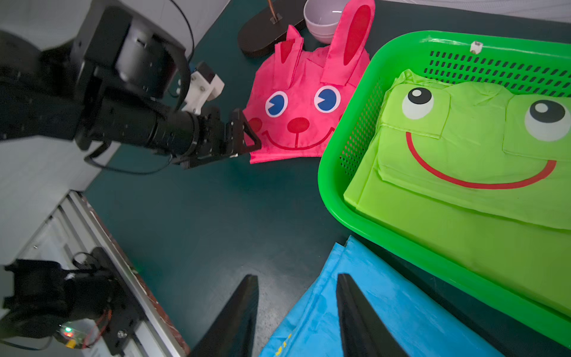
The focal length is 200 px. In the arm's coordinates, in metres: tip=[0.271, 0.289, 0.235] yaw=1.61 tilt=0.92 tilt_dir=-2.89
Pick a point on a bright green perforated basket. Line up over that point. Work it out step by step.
Bright green perforated basket: pixel (340, 192)
Spot straight below the gripper: (334, 280)
Offset right in the image ≈ 0.021 m
Offset up in the image ≈ 0.097 m
Image right, in the arm's axes = (cos(yaw), sin(yaw)) = (cos(1.61), sin(1.61)) = (-0.039, 0.999)
Image up, in the arm's axes = (-sin(yaw), cos(yaw)) = (-0.999, -0.039)
Move = offset right × image right + offset up × image up = 0.021 × (-0.039, 0.999) + 0.097 × (-0.999, -0.039) = (-0.098, 0.017) m
Goal = tip + move = (0.271, 0.289) + (-0.098, 0.017) = (0.173, 0.306) m
Distance to move = √((-0.098)² + 0.017²) = 0.099 m
Already lined up (within 0.02 m)? 0.099 ≥ 0.02, so no
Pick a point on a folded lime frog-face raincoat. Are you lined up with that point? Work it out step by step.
Folded lime frog-face raincoat: pixel (464, 154)
Spot straight below the gripper: (334, 280)
Offset right in the image ≈ 0.170 m
Offset up in the image ≈ 0.131 m
Image right, in the arm's axes = (cos(yaw), sin(yaw)) = (cos(1.61), sin(1.61)) = (-0.039, 0.999)
Image up, in the arm's axes = (-sin(yaw), cos(yaw)) = (-0.999, -0.039)
Move = offset right × image right + offset up × image up = 0.170 × (-0.039, 0.999) + 0.131 × (-0.999, -0.039) = (-0.137, 0.165) m
Goal = tip + move = (0.271, 0.289) + (-0.137, 0.165) = (0.134, 0.454) m
Distance to move = √((-0.137)² + 0.165²) = 0.214 m
Lined up (within 0.02 m)? 0.214 ≥ 0.02, so no
